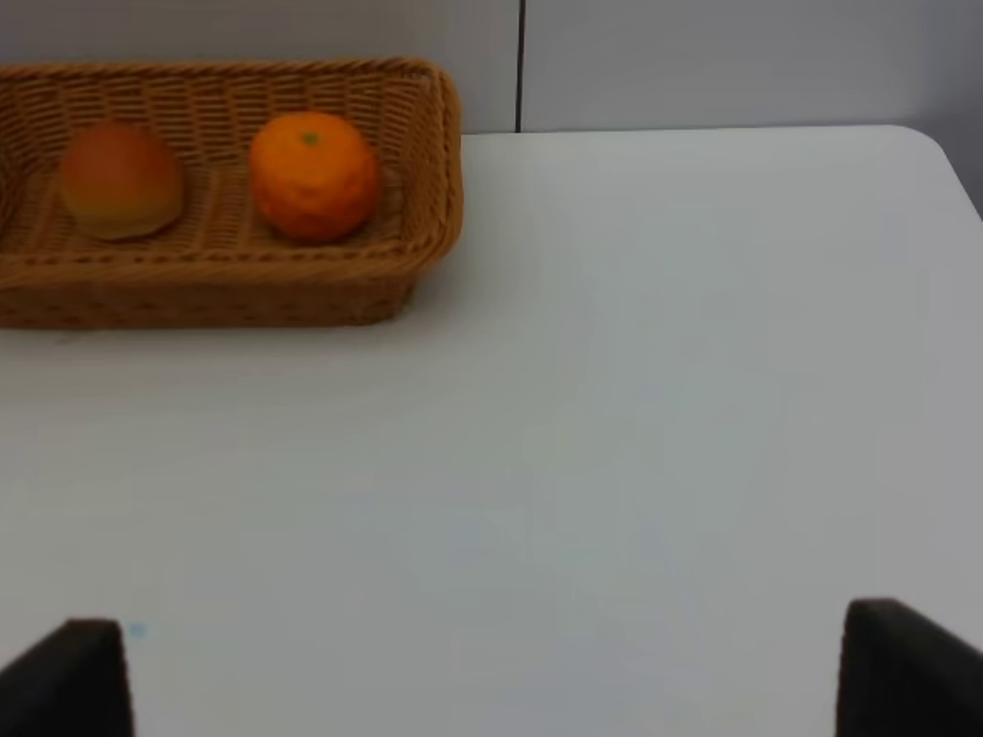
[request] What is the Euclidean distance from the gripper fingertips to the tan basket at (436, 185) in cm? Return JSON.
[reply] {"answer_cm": 43.4}
